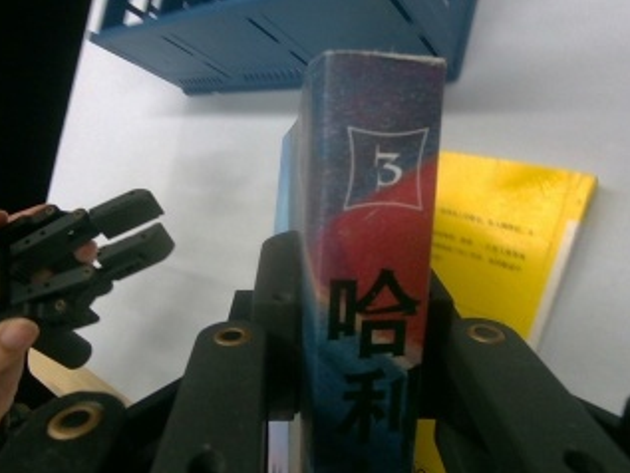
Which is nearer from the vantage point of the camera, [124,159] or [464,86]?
[464,86]

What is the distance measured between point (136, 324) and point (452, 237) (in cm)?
29.5

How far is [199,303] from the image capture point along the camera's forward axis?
0.337m

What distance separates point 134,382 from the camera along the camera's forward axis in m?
0.371

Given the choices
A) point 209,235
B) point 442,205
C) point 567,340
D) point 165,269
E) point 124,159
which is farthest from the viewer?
point 124,159

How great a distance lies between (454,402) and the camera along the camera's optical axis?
0.073 m

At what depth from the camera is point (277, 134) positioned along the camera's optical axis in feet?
1.032

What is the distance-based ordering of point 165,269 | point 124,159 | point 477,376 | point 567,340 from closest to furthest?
point 477,376
point 567,340
point 165,269
point 124,159

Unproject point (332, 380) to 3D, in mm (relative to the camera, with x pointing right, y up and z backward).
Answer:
(3, -23, -69)

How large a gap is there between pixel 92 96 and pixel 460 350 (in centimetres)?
55.2

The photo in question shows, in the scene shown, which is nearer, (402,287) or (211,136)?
(402,287)

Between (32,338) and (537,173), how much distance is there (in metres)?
0.263

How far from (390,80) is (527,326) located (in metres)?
0.161

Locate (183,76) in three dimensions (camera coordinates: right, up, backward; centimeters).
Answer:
(-10.7, 13.0, -34.7)

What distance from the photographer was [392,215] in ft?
0.215

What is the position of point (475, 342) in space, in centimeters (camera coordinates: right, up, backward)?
(2.7, -1.8, -7.3)

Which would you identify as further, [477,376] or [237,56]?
[237,56]

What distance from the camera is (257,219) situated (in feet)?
1.030

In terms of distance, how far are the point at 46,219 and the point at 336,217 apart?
10.34 inches

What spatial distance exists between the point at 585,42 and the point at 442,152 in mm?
80

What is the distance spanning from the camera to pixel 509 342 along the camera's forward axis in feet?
0.238

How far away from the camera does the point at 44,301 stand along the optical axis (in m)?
0.229

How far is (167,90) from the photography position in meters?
0.410
